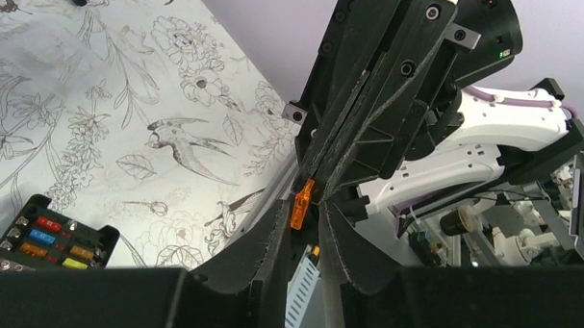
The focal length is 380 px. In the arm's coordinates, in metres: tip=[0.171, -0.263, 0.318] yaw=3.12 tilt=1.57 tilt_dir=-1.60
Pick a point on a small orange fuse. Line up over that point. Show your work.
Small orange fuse: at (304, 197)
Where the gripper would land: (292, 208)
Offset right in the picture ≈ 0.003 m
Offset up in the picture ≈ 0.004 m
Picture right, in the arm's axes = (cos(yaw), sin(yaw)) = (cos(3.12), sin(3.12)) = (-1.000, 0.022)
Picture up, in the arm's axes = (-sin(yaw), cos(yaw)) = (-0.022, -1.000)
Move = offset right * picture right + offset up * picture up = 0.003 * (-1.000, 0.022) + 0.004 * (-0.022, -1.000) = (-0.003, -0.004) m
Goal = tip + move = (0.171, -0.263) + (-0.003, -0.004) = (0.168, -0.267) m
Length of the move = sqrt((-0.003)^2 + (-0.004)^2) = 0.005 m
Already lined up (within 0.02 m)? 0.005 < 0.02, so yes
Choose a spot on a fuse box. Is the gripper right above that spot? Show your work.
Fuse box: at (41, 239)
Where the gripper would land: (292, 208)
Offset right in the picture ≈ -0.043 m
Offset up in the picture ≈ 0.076 m (measured parallel to the ground, though from here the point appears below the landing spot)
Picture right, in the arm's axes = (cos(yaw), sin(yaw)) = (cos(3.12), sin(3.12)) = (-1.000, 0.022)
Picture up, in the arm's axes = (-sin(yaw), cos(yaw)) = (-0.022, -1.000)
Move = offset right * picture right + offset up * picture up = -0.043 * (-1.000, 0.022) + 0.076 * (-0.022, -1.000) = (0.041, -0.077) m
Goal = tip + move = (0.171, -0.263) + (0.041, -0.077) = (0.212, -0.340) m
Length of the move = sqrt(0.041^2 + (-0.077)^2) = 0.087 m
Lined up (within 0.02 m)? 0.087 >= 0.02, so no
